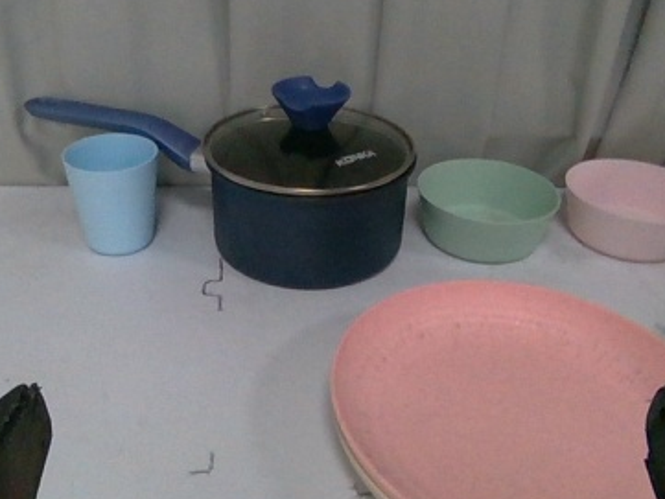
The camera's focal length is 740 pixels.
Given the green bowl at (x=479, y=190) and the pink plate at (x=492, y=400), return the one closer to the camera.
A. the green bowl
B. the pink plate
B
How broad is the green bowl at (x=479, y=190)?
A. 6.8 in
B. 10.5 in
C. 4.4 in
C
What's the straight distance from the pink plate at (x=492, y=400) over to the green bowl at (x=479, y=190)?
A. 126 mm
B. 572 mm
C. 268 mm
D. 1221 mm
C
